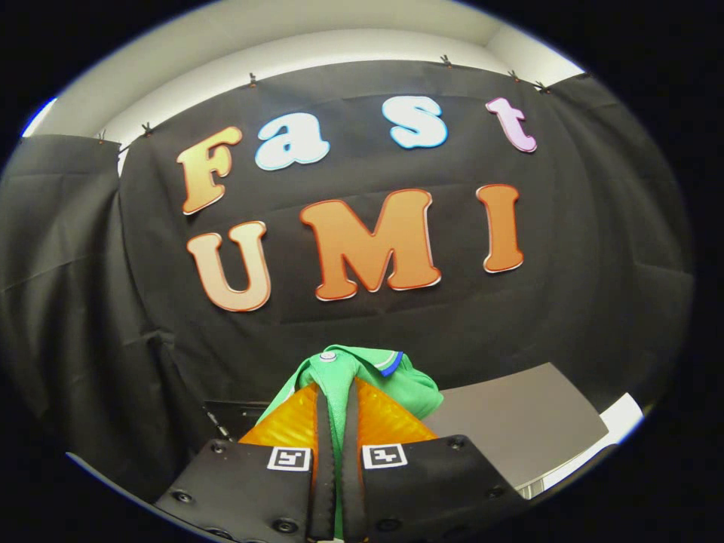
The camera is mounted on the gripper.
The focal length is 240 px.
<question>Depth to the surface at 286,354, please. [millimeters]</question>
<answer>Approximately 768 mm.</answer>
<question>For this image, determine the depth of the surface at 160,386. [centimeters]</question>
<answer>Approximately 57.1 cm.</answer>
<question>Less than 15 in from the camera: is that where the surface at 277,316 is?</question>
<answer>No.</answer>
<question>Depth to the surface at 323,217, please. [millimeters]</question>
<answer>Approximately 670 mm.</answer>
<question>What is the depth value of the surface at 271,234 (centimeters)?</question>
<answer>Approximately 68.2 cm.</answer>
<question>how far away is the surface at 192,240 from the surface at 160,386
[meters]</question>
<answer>Approximately 0.671 m.</answer>
